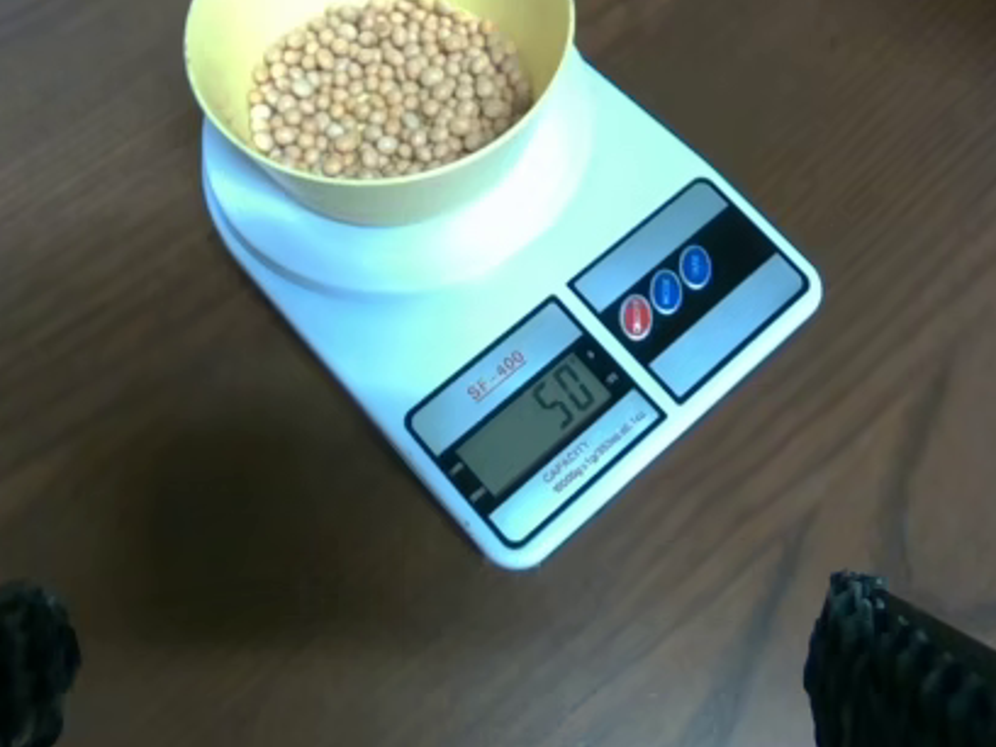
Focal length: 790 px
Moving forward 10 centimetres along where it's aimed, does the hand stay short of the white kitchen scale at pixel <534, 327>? yes
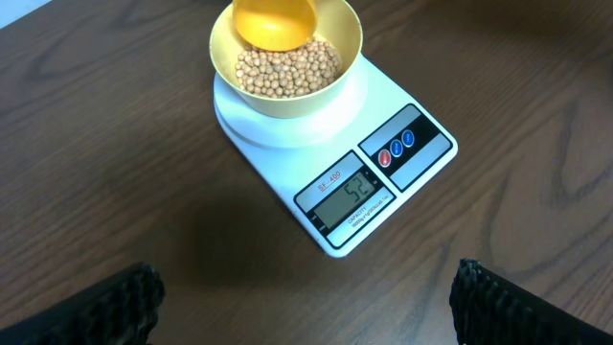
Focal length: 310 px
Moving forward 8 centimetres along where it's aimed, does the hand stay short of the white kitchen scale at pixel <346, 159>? yes
